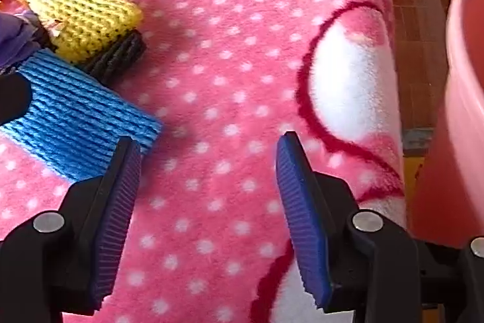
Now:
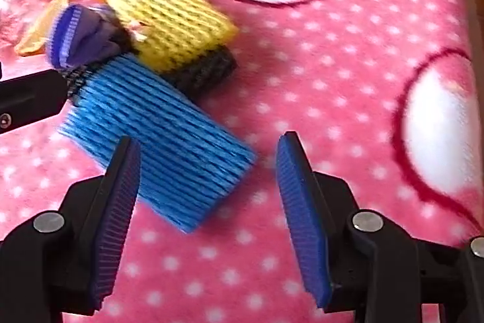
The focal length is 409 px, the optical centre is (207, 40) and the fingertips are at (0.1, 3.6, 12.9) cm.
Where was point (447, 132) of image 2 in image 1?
[354, 83]
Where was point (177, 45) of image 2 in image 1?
[88, 35]
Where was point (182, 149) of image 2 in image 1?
[94, 128]
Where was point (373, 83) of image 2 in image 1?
[279, 45]
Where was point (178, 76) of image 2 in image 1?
[91, 64]
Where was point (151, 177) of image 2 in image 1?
[68, 156]
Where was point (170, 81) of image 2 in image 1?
[84, 69]
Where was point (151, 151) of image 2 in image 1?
[67, 132]
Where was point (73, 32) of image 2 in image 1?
out of view
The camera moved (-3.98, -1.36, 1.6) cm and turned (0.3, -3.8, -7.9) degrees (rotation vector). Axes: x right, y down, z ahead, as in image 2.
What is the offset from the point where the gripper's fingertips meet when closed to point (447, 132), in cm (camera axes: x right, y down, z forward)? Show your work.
Same point in image 1: (354, 83)
Lens distortion: too large to triangulate
Depth by eye ~ 18.5 cm
Right of the camera ~ 12.7 cm
Down from the camera ~ 4.9 cm
Offset = (right, down, depth) - fingertips = (12.7, 4.9, 18.5) - (0.1, 3.6, 12.9) = (12.6, 1.3, 5.6) cm
Would the fingertips close on that exact spot? no
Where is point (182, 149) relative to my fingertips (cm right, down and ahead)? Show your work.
Same point in image 1: (94, 128)
Lens distortion: too large to triangulate
Depth by eye ~ 19.5 cm
Right of the camera = (x - centre x) * depth / focal length = (182 - 207) * 19.5 / 409 = -1.2 cm
Down from the camera = (y - centre y) * depth / focal length = (149 - 40) * 19.5 / 409 = 5.2 cm
Offset = (right, down, depth) - fingertips = (-1.2, 5.2, 19.5) - (0.1, 3.6, 12.9) = (-1.3, 1.6, 6.6) cm
Would the fingertips close on that exact spot? no
